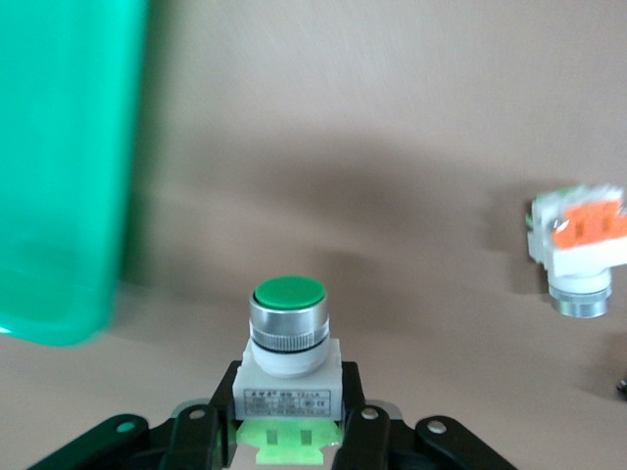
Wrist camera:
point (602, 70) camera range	17.6 cm.
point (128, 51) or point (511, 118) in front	Point (128, 51).
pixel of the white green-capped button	(287, 339)
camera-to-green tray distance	21.1 cm.
